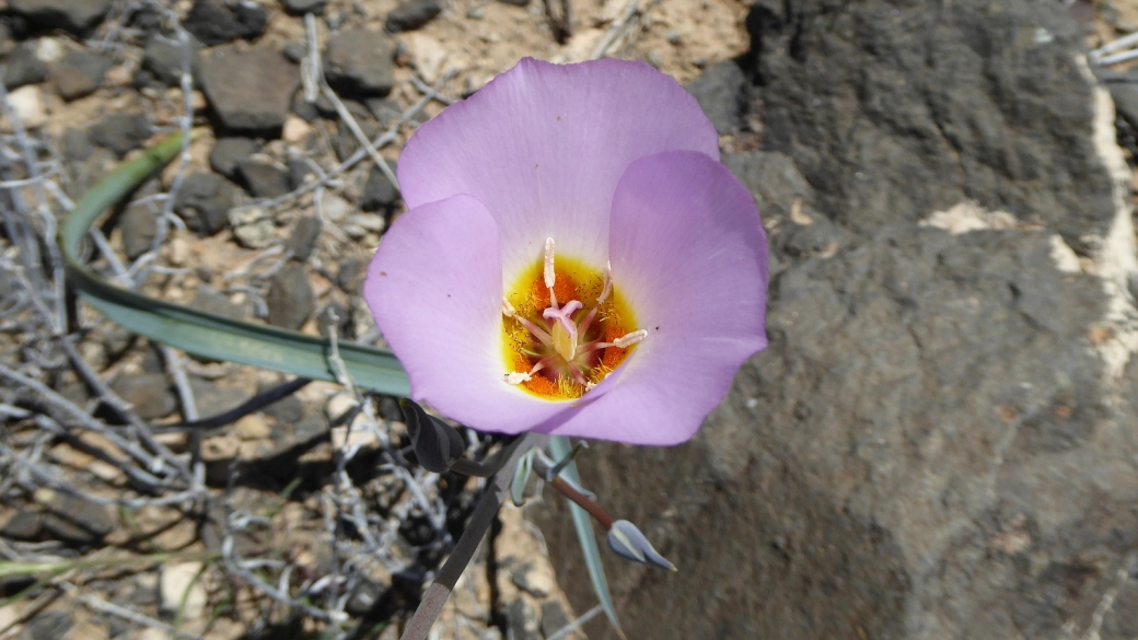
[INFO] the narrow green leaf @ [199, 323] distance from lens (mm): 167
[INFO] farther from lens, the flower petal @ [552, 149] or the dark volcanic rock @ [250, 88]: dark volcanic rock
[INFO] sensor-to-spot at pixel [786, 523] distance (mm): 155
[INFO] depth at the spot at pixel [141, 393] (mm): 193
